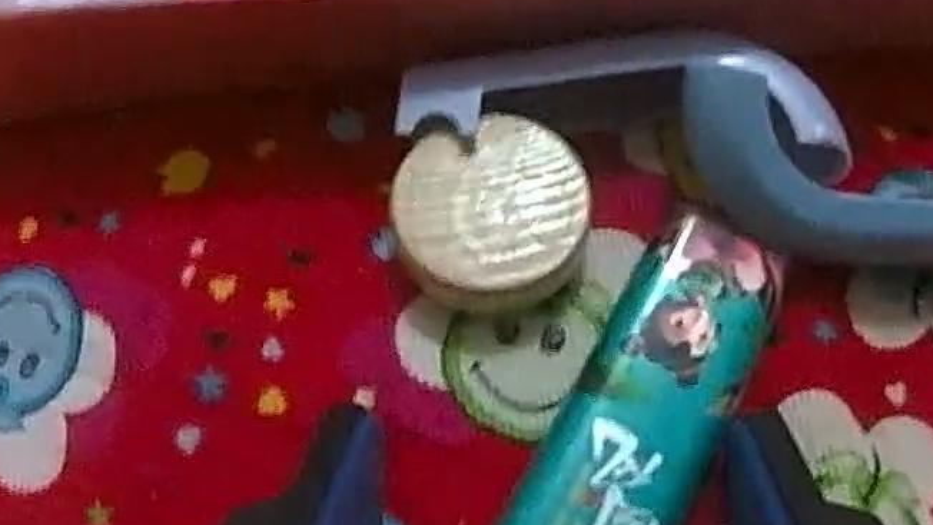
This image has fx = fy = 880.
Query: The round wooden disc width? No need to be exact.
Result: about 3 centimeters
